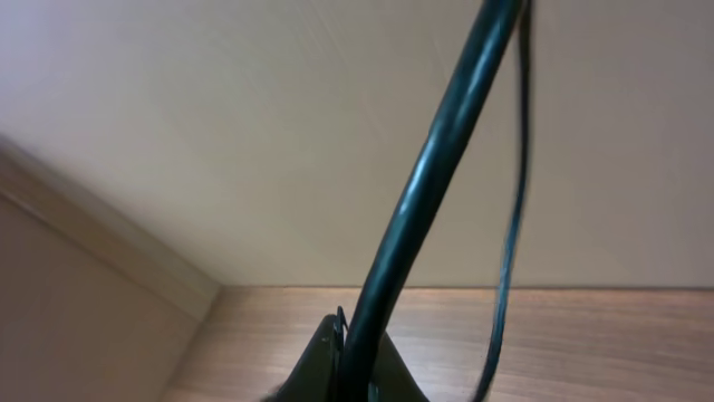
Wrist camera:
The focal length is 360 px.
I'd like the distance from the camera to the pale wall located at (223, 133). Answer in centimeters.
51.7 cm

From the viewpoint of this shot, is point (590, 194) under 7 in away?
no

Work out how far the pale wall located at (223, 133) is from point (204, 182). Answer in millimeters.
152 mm

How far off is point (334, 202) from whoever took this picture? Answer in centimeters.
57.1 cm

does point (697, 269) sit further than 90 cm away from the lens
no

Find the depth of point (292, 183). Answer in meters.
0.564 m

